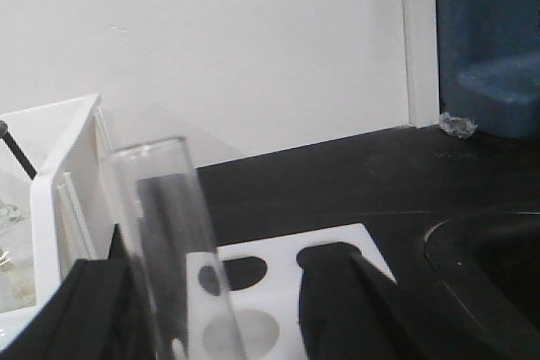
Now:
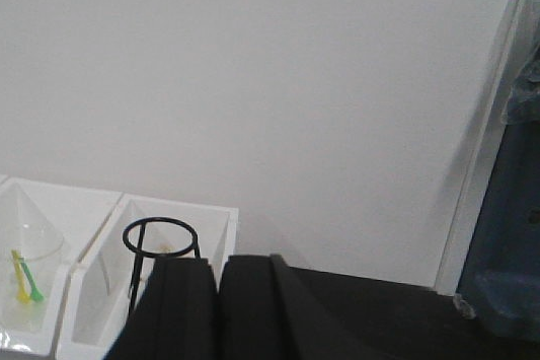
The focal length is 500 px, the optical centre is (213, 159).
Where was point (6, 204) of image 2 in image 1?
out of view
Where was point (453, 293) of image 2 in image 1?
[437, 119]
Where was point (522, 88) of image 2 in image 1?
out of view
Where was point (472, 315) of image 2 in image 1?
[472, 130]
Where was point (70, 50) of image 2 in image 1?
out of view
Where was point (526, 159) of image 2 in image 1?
out of view
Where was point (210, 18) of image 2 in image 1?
out of view
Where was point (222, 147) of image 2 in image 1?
[55, 21]
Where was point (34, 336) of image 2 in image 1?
out of view
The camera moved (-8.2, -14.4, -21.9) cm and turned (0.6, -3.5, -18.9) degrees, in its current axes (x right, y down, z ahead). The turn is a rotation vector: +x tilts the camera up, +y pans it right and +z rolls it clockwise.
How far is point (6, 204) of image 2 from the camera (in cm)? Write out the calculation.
Match in image 1: out of view, so can't triangulate
Depth ≈ 65.2 cm
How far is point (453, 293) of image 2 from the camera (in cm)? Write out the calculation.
Match in image 1: (437, 119)
Lens distortion: small
Without the rotation = (437, 119) rotated by (-0.6, 3.5, 18.9) degrees = (474, 205)
Disparity in y = 205 − 293 = -88 px
Pixels from centre = 205 − 159 = 46 px
Depth = (focal length × move down − pixels from centre × move ahead) ÷ disparity = (500 × (-14.4) − 46 × (-21.9)) ÷ (-88) = (-7200 − (-1007.4)) ÷ (-88) = -6192.6 ÷ (-88) = 70.4 cm
